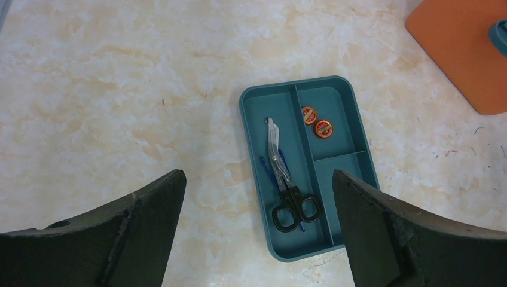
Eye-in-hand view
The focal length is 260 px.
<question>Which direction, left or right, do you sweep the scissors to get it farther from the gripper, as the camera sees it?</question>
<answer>right</answer>
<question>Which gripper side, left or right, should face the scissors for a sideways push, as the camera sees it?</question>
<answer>right</answer>
